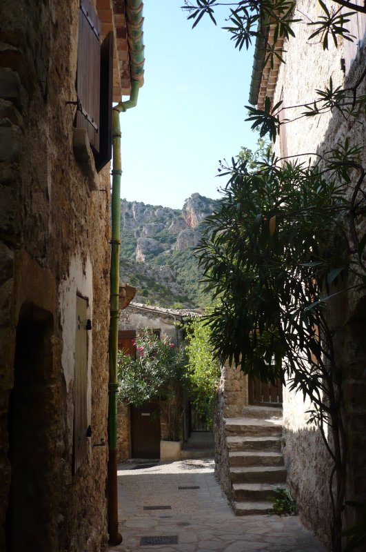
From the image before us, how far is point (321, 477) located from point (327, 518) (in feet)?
1.43

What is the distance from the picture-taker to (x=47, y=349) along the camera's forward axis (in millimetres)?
2521

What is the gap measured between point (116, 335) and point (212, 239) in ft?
5.88

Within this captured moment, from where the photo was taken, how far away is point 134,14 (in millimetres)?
5320

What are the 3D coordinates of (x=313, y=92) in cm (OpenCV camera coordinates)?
(134, -190, 569)

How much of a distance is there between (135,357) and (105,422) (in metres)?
11.9

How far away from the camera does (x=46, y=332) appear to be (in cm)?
254

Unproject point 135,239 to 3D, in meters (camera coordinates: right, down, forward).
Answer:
(-4.10, -3.18, 47.56)

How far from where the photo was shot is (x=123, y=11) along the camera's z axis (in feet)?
17.4

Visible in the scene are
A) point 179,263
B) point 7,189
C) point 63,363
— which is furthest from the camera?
point 179,263

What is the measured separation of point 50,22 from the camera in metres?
2.56

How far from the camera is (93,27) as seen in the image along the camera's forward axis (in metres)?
4.16

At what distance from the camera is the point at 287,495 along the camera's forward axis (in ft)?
23.8

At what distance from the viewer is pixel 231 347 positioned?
14.5 ft

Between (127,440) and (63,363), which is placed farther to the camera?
(127,440)

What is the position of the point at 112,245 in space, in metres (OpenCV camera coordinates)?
(-0.80, -0.34, 6.21)

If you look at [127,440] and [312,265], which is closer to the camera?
[312,265]

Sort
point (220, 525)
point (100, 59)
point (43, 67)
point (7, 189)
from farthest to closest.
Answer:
point (220, 525) → point (100, 59) → point (43, 67) → point (7, 189)

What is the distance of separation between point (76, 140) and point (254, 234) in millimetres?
1489

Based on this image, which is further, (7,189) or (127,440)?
(127,440)

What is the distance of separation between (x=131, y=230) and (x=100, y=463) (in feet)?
147

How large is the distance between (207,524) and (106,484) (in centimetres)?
167

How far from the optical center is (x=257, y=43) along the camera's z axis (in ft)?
23.4
